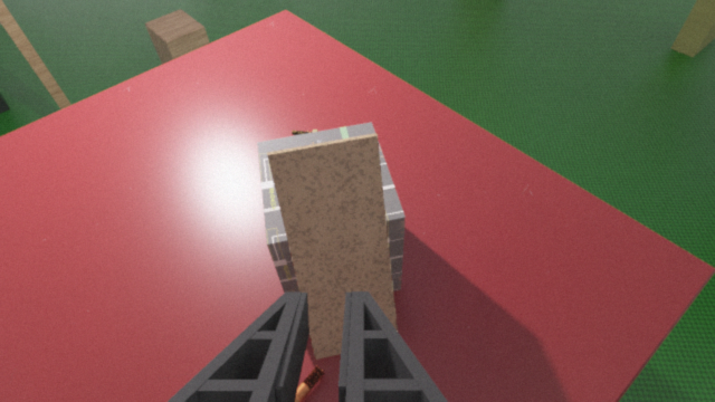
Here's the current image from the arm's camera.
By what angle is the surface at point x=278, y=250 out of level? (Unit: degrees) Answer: 90°
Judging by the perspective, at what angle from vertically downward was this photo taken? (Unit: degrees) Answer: 40°
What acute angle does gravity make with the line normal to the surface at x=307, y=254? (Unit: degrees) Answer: 69°
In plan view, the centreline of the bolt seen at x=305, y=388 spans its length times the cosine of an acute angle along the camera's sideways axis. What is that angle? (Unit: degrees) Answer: 51°
